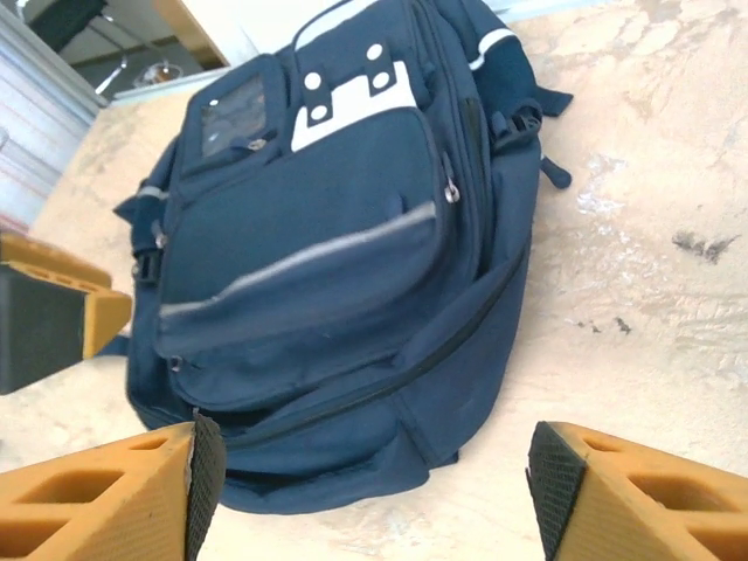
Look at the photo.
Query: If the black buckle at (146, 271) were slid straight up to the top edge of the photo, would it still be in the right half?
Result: No.
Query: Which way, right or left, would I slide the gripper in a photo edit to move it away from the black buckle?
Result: Right.
